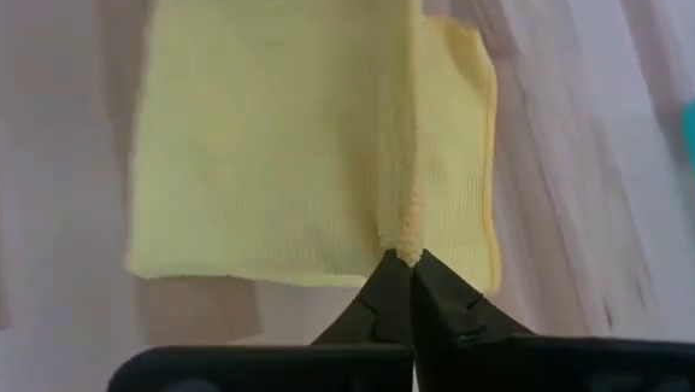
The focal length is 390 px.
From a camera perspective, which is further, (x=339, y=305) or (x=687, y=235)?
(x=687, y=235)

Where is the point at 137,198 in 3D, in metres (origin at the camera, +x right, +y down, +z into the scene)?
(-0.085, 0.001, 0.161)

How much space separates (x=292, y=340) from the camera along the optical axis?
0.561 ft

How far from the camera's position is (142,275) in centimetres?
16.2

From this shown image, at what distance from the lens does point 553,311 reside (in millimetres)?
201

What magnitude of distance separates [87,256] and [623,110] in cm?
29.8

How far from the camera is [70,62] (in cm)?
17.1

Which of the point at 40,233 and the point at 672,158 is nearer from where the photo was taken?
the point at 40,233

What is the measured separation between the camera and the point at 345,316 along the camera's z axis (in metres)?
0.067

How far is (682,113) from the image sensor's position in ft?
0.810

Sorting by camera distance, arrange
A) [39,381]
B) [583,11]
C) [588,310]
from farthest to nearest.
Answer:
1. [583,11]
2. [588,310]
3. [39,381]

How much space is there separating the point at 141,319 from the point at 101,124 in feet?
0.274

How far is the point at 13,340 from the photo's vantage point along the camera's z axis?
0.491ft

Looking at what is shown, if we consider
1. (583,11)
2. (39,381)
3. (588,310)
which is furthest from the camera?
(583,11)

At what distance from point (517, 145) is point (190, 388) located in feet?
0.702

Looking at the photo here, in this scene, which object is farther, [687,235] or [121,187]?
[687,235]

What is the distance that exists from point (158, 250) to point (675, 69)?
1.080 ft

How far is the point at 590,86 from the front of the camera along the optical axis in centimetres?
23.3

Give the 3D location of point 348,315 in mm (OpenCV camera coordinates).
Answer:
(0, 21, 68)

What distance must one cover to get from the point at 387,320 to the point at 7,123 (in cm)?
18.1

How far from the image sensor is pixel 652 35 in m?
0.253

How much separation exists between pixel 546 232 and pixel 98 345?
0.710 feet

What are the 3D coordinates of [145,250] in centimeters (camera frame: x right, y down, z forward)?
(-8.2, 2.2, 16.0)
